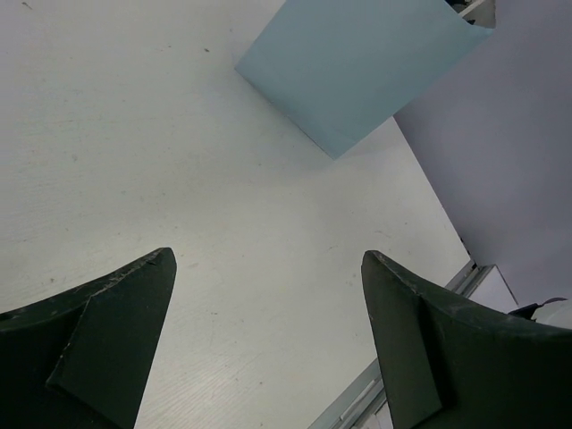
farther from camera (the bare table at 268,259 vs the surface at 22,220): the bare table at 268,259
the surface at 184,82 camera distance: 44.6 cm
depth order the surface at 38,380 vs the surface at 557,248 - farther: the surface at 557,248
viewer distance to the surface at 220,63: 49.6 cm
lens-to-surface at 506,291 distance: 73.5 cm
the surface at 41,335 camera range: 6.9 cm
